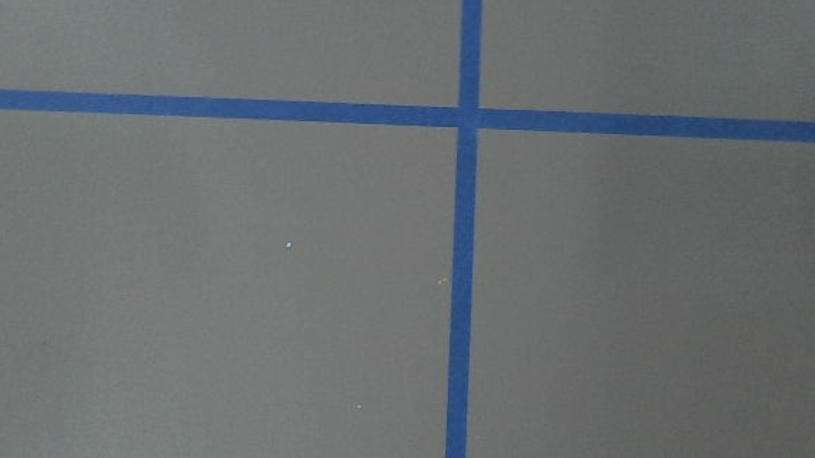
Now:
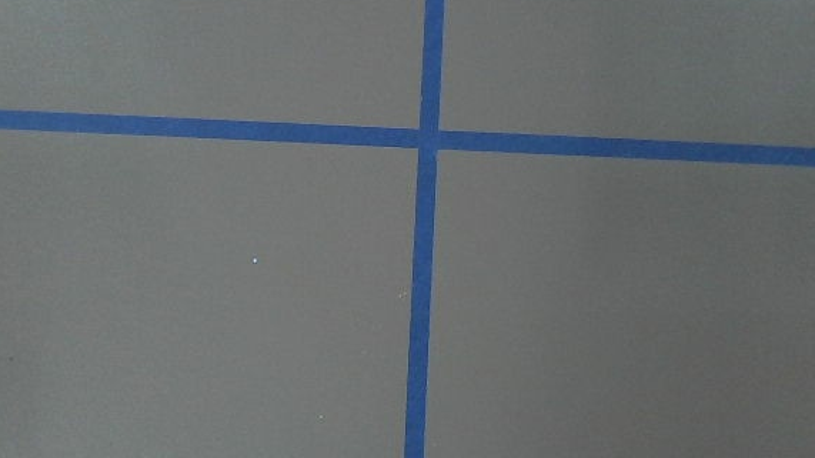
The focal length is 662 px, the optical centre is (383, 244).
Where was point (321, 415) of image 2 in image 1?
[358, 404]
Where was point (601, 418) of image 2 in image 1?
[648, 408]
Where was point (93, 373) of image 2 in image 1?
[126, 359]
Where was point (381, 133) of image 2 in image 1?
[419, 112]
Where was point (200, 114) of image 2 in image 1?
[231, 94]
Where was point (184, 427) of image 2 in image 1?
[218, 415]
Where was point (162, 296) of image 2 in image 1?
[194, 281]
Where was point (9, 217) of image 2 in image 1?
[38, 201]
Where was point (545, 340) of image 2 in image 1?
[590, 327]
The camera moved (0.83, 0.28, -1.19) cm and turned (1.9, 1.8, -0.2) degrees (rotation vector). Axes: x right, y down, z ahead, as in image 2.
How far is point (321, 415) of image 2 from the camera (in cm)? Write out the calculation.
Match in image 1: (358, 404)
Lens distortion: small
Without the rotation = (358, 404) rotated by (-1.9, -1.8, 0.2) degrees = (336, 428)
Parallax in x = 336 − 321 = 15 px
Pixels from centre = 336 − 383 = -47 px
Depth = (focal length × move right − pixels from centre × move ahead) / parallax = (662 × 0.83 − (-47) × (-1.19)) / 15 = (549.46 − 55.93) / 15 = 493.53 / 15 = 32.9 cm
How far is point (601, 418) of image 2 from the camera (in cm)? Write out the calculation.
Match in image 1: (648, 408)
Lens distortion: small
Without the rotation = (648, 408) rotated by (-1.9, -1.8, 0.2) degrees = (626, 430)
Parallax in x = 626 − 601 = 25 px
Pixels from centre = 626 − 383 = 243 px
Depth = (focal length × move right − pixels from centre × move ahead) / parallax = (662 × 0.83 − 243 × (-1.19)) / 25 = (549.46 − (-289.17)) / 25 = 838.63 / 25 = 33.5 cm
